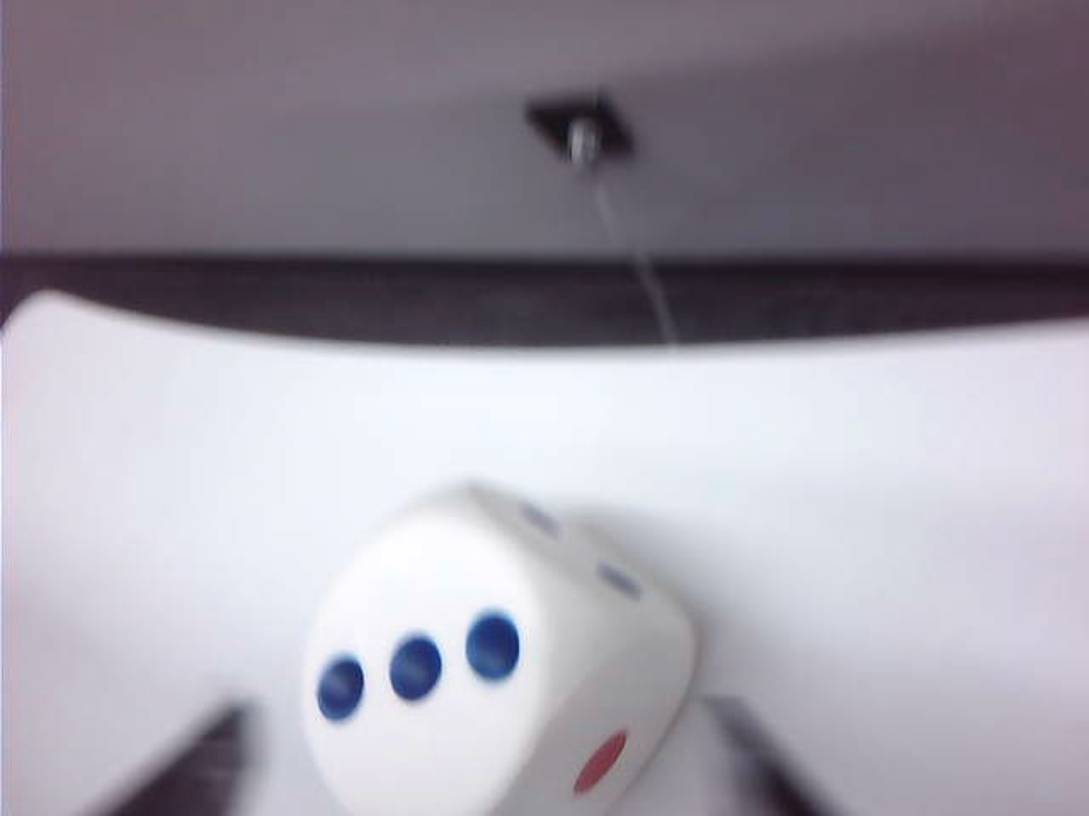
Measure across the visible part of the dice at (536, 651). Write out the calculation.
Physical span ≈ 11.6 cm
Edges: (307, 651), (695, 651)
Span in pixels = 695 - 307 = 388 px
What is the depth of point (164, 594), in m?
0.383
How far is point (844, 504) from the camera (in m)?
0.244
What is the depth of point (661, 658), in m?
0.220
